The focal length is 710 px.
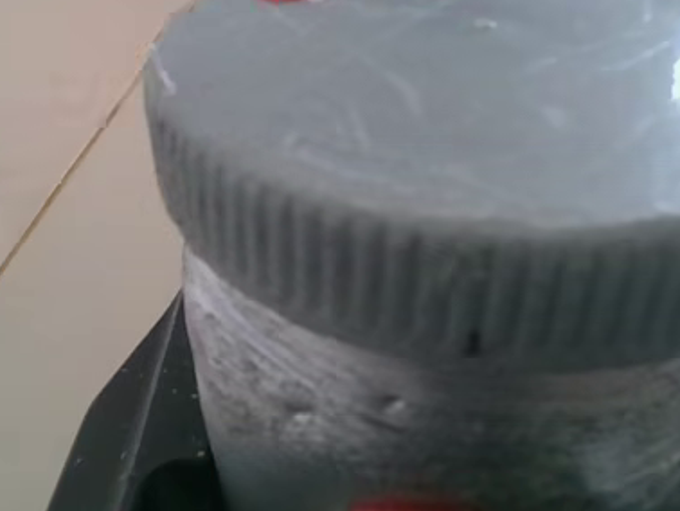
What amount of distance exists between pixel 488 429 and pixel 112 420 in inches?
1.34

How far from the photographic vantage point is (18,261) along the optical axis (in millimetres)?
346

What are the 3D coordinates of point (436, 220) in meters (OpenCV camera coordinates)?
(0.007, -0.002, 0.049)

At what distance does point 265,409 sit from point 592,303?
2.6cm

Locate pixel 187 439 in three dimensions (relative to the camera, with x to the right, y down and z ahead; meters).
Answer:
(-0.013, 0.016, 0.063)

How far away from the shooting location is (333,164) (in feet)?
0.174

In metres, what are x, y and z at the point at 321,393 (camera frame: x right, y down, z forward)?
(-0.001, 0.011, 0.056)

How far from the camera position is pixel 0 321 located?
0.317 metres

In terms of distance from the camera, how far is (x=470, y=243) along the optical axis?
0.049m

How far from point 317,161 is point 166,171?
0.045 ft

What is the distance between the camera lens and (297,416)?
0.056 m

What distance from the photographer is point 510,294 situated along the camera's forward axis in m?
0.051

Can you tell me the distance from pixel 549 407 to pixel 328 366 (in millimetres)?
17

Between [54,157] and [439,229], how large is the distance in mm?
410

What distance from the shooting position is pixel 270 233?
0.054 meters

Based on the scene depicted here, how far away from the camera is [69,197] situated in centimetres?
38.5

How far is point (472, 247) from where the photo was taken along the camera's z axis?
0.049 metres
